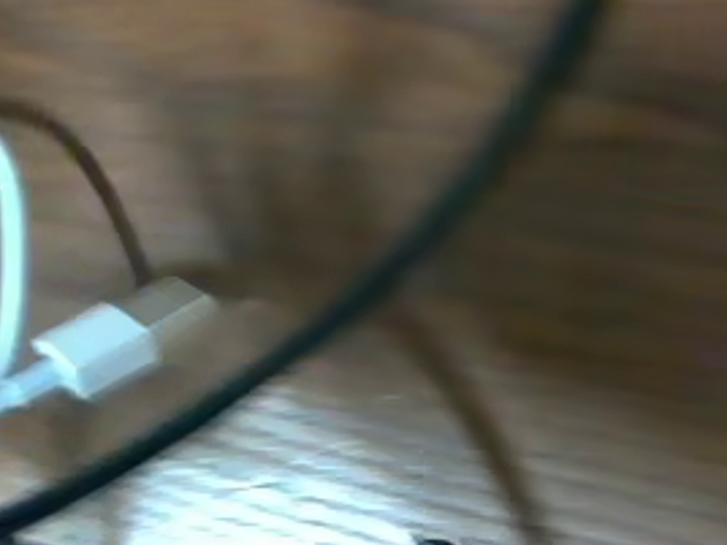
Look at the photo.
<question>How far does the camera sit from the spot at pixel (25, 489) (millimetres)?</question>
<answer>approximately 151 mm</answer>
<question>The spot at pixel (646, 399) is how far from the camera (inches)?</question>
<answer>approximately 5.2 in</answer>
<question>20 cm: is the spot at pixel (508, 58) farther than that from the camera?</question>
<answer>no</answer>
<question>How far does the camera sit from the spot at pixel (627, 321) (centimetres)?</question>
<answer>approximately 13.3 cm</answer>
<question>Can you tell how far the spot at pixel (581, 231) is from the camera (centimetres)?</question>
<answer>approximately 13.4 cm</answer>
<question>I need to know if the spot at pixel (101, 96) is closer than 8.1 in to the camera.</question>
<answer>yes</answer>
